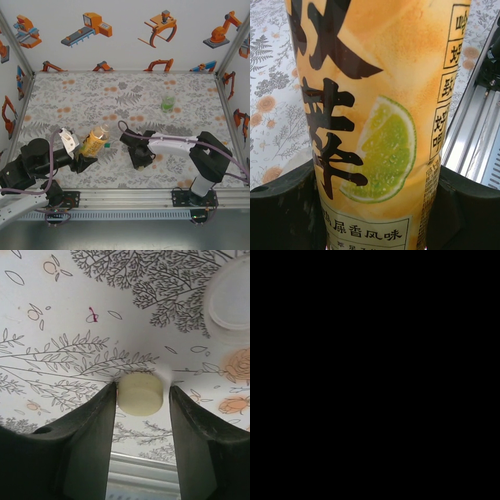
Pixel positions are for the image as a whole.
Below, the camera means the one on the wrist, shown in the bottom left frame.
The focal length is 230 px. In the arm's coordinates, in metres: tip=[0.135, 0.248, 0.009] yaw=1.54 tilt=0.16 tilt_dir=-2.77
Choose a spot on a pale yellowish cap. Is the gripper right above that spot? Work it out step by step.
Pale yellowish cap: pixel (140, 397)
Going straight down, the gripper lands at: (142, 389)
Error right in the picture: about 0.000 m
Error up in the picture: about 0.005 m (measured parallel to the ground, though from here the point appears below the landing spot)
Picture right, in the arm's axes = (cos(yaw), sin(yaw)) = (cos(1.54), sin(1.54)) = (0.031, 1.000)
Picture up, in the arm's axes = (-sin(yaw), cos(yaw)) = (-1.000, 0.031)
Move = error right * picture right + error up * picture up = 0.000 * (0.031, 1.000) + 0.005 * (-1.000, 0.031) = (-0.005, 0.000) m
Goal = tip + move = (0.135, 0.248) + (-0.005, 0.000) = (0.130, 0.248) m
Distance to move = sqrt((-0.005)^2 + 0.000^2) = 0.005 m
Lined up (within 0.02 m)? 0.005 < 0.02, so yes
